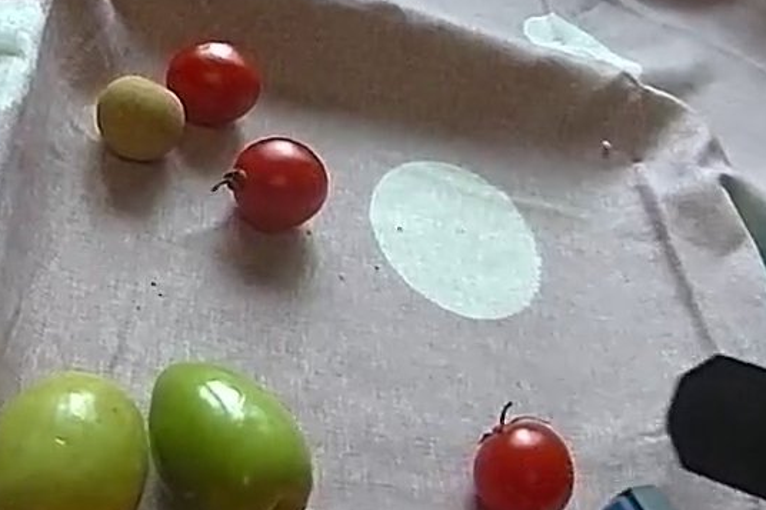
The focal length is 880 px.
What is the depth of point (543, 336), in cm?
28.5
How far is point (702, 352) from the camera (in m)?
0.285
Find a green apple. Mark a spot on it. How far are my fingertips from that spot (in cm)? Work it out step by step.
Where the fingertips would meet: pixel (291, 491), depth ≈ 13.1 cm
Green apple: pixel (230, 452), depth ≈ 18.4 cm
Ahead = object depth − fingertip depth = 18.4 − 13.1 = 5.3 cm
Right of the fingertips ≈ -1.3 cm
Down from the fingertips ≈ 0.5 cm
Total distance = √(ahead² + right² + down²) = √(5.3² + (-1.3)² + 0.5²) = 5.5 cm
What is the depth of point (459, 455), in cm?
24.2
